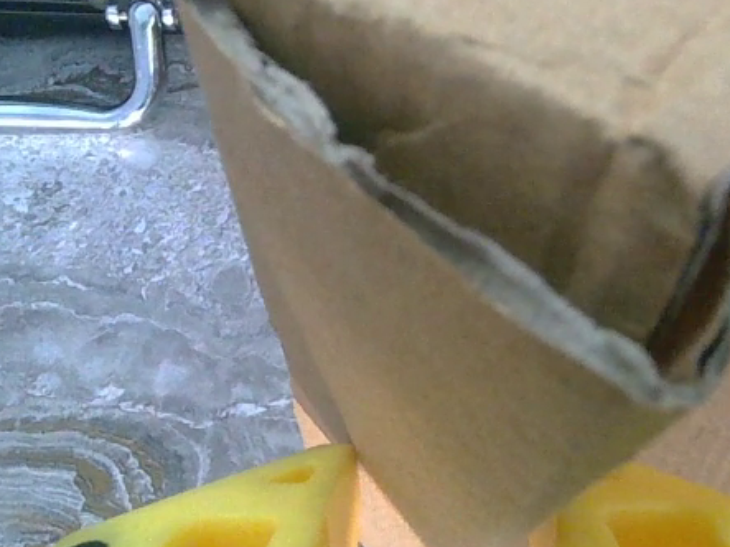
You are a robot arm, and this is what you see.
Of the spot at (137, 282) and the spot at (612, 483), which sits deeper in the scene? The spot at (137, 282).
Of the spot at (173, 468) and the spot at (126, 147), which sits deeper in the scene? The spot at (126, 147).
Of the spot at (84, 369) and the spot at (163, 70), which sits deeper in the scene? The spot at (163, 70).
Between the spot at (126, 147) and the spot at (137, 282), what's the distance, in inches? 1.9 in.
Along the viewing direction, how far away is the spot at (35, 252), in inches? 7.3 in.
